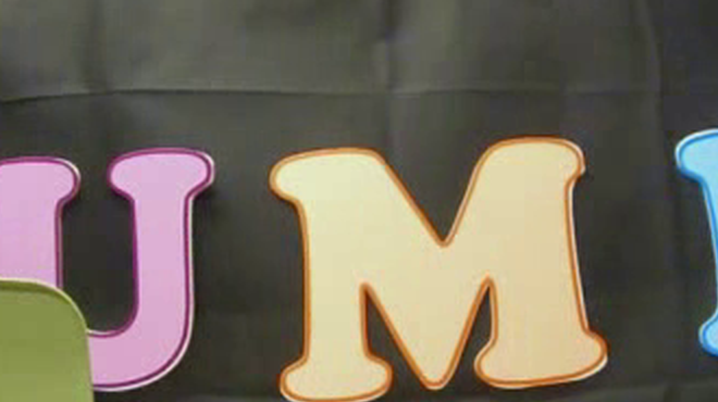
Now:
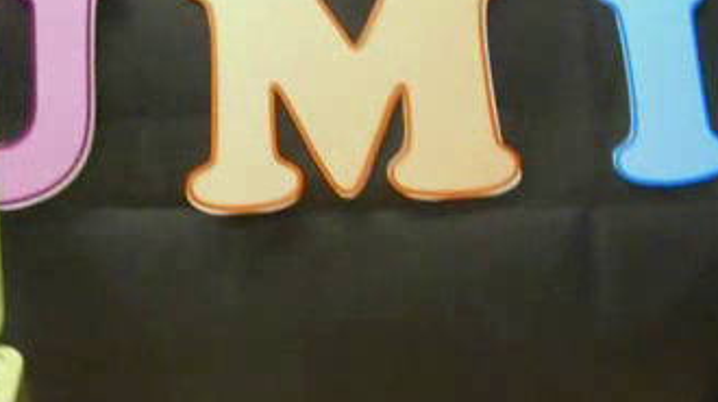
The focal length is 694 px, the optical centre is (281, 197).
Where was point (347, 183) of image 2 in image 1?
[434, 376]
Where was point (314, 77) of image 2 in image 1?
[402, 275]
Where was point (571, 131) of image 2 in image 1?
[657, 309]
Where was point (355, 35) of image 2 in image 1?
[443, 232]
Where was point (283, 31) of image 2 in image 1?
[373, 231]
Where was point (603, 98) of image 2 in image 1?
[690, 274]
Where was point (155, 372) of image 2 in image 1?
out of view
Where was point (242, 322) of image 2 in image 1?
out of view
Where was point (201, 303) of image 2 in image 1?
out of view
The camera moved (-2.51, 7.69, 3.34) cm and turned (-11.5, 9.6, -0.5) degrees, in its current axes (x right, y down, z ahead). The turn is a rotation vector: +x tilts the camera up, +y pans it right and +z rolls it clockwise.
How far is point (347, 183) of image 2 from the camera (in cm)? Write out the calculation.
In image 1: (434, 376)
Lens distortion: too large to triangulate
Estimated depth ≈ 68.8 cm
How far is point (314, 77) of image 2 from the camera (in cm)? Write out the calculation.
In image 1: (402, 275)
Lens distortion: too large to triangulate
Estimated depth ≈ 67.8 cm
